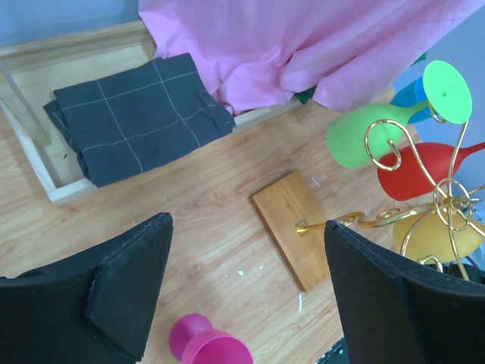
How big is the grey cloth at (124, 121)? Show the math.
Physical size ≈ 23.9 cm
Opposite edges: (67, 142), (207, 92)
Size in the image = √((207 − 67)² + (142 − 92)²) = 149 px
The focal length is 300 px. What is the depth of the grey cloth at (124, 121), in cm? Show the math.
Depth = focal length × physical size ÷ size in the image = 300 × 23.9 ÷ 149 = 48.1 cm
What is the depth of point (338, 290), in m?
0.123
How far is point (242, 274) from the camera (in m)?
0.544
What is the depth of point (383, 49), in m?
0.394
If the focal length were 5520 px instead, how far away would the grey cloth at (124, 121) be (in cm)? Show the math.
Depth = focal length × physical size ÷ size in the image = 5520 × 23.9 ÷ 149 = 885.4 cm
